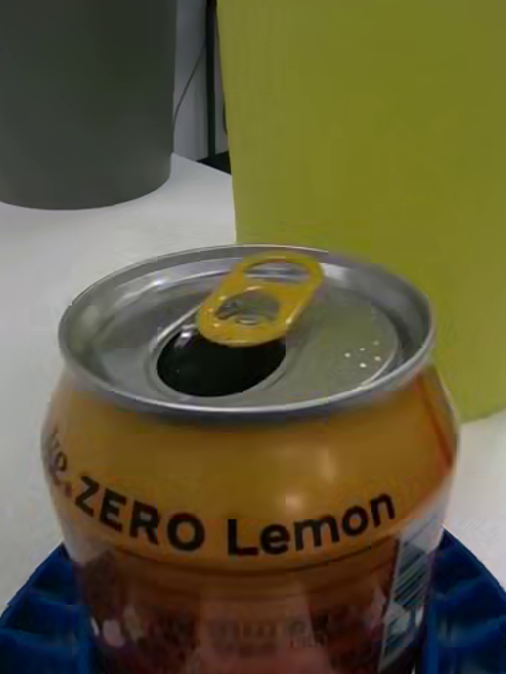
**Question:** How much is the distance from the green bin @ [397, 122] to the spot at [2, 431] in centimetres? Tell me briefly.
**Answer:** ~19.7 centimeters

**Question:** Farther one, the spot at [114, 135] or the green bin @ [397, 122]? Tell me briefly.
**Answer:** Looks like the spot at [114, 135].

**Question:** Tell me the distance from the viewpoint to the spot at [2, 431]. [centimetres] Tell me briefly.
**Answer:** Estimated at 22.6 centimeters.

